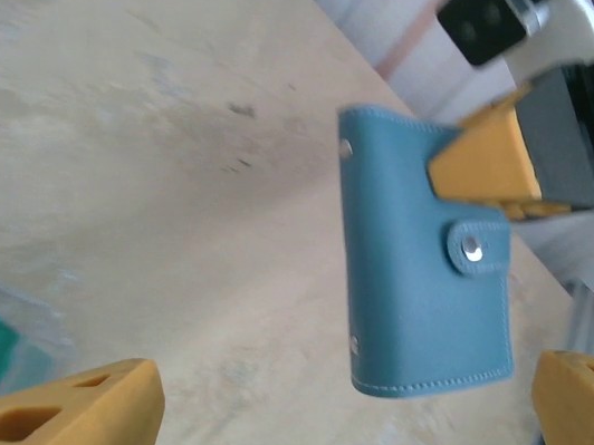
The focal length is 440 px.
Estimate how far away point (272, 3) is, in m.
0.626
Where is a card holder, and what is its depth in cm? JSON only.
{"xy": [427, 255], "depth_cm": 16.3}
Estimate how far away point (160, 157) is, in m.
0.353
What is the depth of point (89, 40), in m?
0.381
